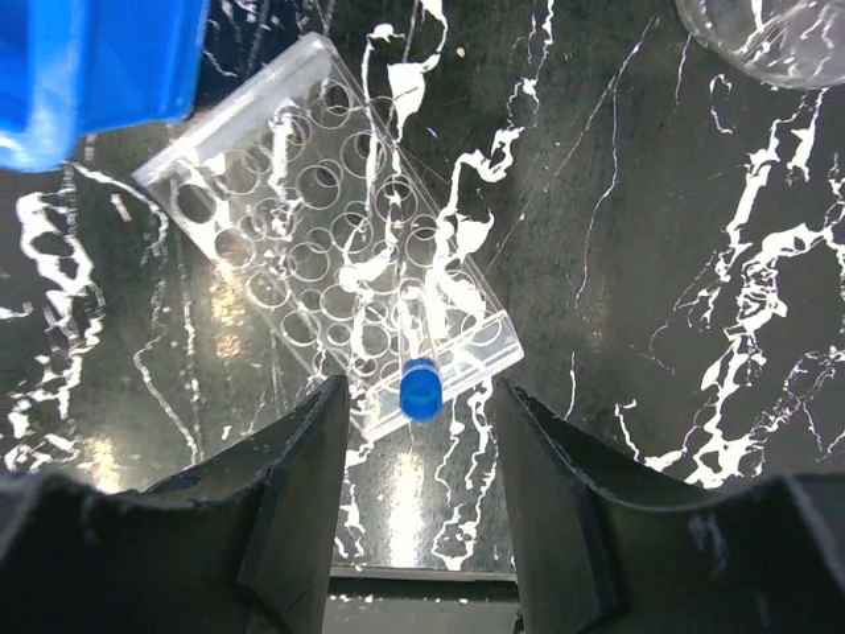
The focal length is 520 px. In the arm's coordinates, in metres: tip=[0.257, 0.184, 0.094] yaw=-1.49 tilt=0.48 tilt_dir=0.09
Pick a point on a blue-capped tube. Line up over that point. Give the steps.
Blue-capped tube: pixel (420, 386)
Spot straight below the gripper: (421, 390)
Gap right in the picture ≈ 0.000 m
Gap up in the picture ≈ 0.002 m
Picture right, in the arm's axes = (cos(yaw), sin(yaw)) = (cos(-1.49), sin(-1.49)) = (0.081, -0.997)
Picture up, in the arm's axes = (-sin(yaw), cos(yaw)) = (0.997, 0.081)
Move = gap right * picture right + gap up * picture up = 0.000 * (0.081, -0.997) + 0.002 * (0.997, 0.081) = (0.002, 0.000) m
Target = tip + move = (0.257, 0.184) + (0.002, 0.000) = (0.259, 0.184) m
Length of the move = sqrt(0.002^2 + 0.000^2) = 0.002 m
Already lined up (within 0.02 m)? 0.002 < 0.02, so yes
